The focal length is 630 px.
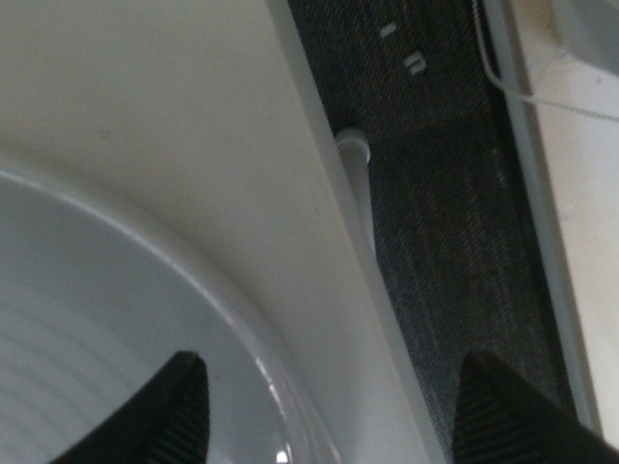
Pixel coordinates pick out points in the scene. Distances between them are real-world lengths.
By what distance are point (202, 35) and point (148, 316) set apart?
0.068 meters

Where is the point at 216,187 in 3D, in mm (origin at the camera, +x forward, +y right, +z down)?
(138, -20, -10)

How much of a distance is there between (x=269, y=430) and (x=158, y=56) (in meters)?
0.098

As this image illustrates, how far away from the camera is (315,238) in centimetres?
14.4

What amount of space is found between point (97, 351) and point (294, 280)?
0.054 metres

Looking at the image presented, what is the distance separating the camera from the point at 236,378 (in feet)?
0.521

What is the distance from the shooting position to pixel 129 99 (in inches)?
5.24

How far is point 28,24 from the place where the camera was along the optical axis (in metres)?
0.128

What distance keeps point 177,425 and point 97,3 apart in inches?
3.32

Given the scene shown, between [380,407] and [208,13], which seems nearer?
[208,13]

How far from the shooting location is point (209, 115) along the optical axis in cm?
13.3

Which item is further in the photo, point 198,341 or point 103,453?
point 198,341

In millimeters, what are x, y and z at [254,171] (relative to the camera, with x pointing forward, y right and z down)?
(136, -12, -13)

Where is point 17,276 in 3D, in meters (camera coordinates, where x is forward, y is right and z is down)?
(0.151, -0.071, 0.011)

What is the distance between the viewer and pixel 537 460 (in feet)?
0.274

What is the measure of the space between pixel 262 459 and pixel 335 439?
2.0 centimetres

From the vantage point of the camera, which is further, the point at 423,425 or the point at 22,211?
the point at 423,425

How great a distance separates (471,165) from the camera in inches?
32.02

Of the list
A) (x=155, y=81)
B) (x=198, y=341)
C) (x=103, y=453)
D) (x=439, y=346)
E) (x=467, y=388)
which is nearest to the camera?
(x=103, y=453)

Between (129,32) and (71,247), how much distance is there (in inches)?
2.04

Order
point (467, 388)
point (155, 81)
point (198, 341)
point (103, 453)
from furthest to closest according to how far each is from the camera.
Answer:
point (198, 341)
point (155, 81)
point (467, 388)
point (103, 453)

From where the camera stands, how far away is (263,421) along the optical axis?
0.165m

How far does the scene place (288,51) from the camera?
13.1 centimetres
